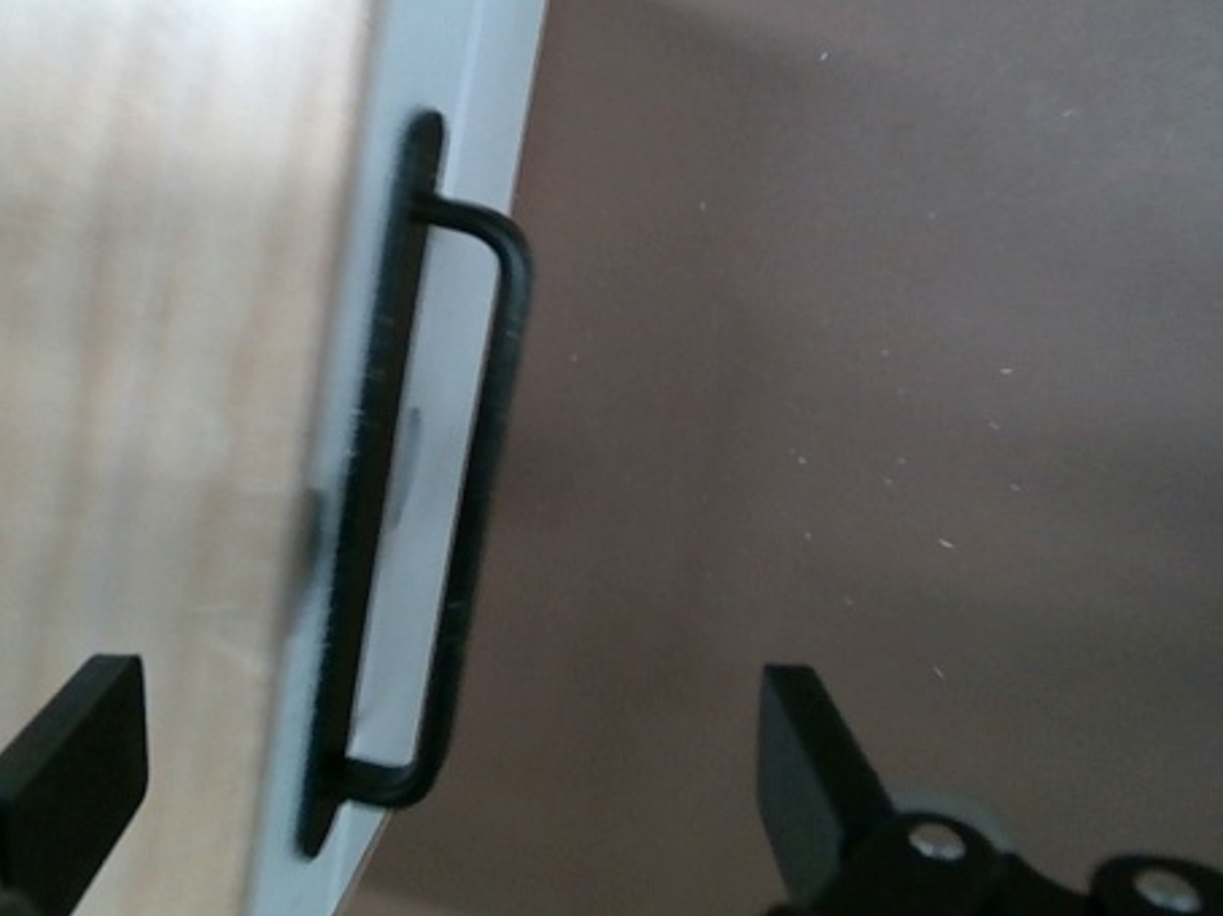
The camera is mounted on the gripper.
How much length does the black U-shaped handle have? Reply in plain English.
Maybe 157 millimeters.
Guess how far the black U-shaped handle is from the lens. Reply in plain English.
Around 265 millimeters.
